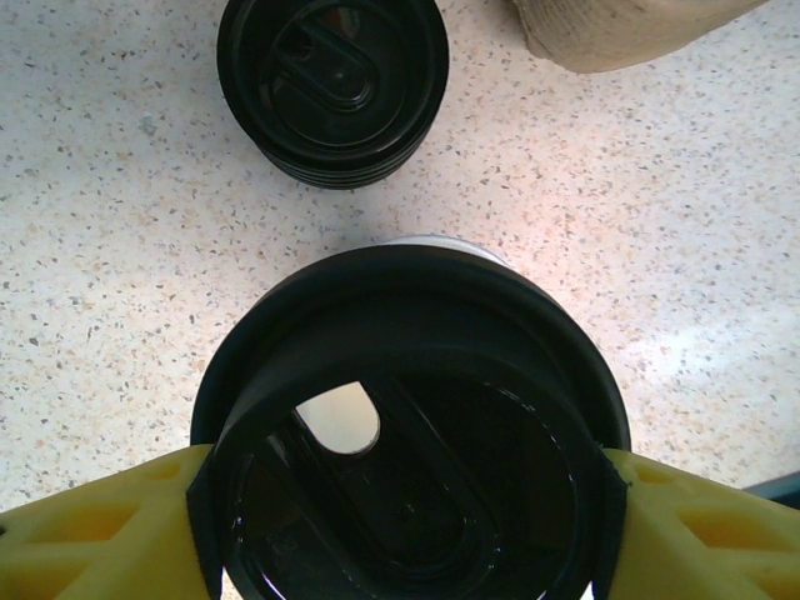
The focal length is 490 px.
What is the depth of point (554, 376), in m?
0.089
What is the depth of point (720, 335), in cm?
30.4
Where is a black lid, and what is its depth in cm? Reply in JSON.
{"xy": [334, 84], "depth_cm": 20.4}
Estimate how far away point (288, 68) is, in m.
0.200
